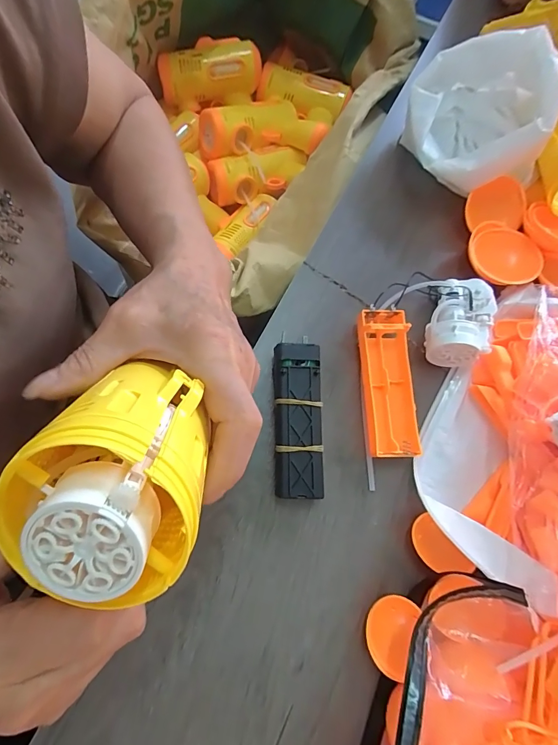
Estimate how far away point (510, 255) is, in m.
0.31
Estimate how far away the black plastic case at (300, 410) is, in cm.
27.0
